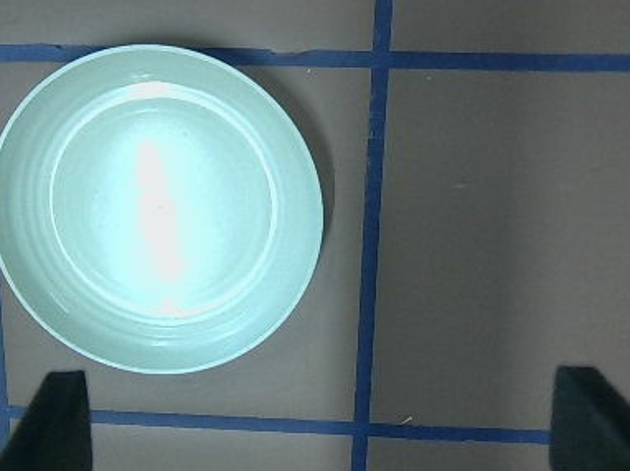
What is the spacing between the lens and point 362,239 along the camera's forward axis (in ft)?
1.554

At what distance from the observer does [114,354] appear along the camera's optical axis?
470mm

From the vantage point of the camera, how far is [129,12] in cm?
43.5

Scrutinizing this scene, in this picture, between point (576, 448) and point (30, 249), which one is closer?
point (576, 448)

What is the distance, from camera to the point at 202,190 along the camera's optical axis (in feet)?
1.501

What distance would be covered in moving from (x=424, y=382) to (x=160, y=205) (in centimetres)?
20.1

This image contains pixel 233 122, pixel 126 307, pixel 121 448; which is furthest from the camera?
pixel 121 448

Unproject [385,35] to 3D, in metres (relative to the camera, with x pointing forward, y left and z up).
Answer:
(0.439, -0.040, 0.115)

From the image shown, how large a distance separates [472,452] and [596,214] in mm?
172

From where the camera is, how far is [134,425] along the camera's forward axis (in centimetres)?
51.1

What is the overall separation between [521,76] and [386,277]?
0.468 feet

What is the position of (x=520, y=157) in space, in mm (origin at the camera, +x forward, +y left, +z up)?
(458, -120, 46)

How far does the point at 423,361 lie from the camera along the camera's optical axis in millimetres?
497

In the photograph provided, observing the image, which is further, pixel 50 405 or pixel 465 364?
pixel 465 364

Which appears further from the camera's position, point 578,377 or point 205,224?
point 205,224

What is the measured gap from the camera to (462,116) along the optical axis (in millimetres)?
452

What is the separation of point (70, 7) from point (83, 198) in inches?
4.44

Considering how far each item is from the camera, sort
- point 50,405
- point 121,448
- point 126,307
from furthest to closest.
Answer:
point 121,448, point 126,307, point 50,405

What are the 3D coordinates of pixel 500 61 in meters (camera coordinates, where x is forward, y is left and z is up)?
(0.443, -0.105, 0.099)

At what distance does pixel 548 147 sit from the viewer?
457 millimetres

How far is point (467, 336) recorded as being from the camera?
0.491 metres

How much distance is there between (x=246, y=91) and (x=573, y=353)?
259mm

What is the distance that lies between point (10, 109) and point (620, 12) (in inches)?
14.04
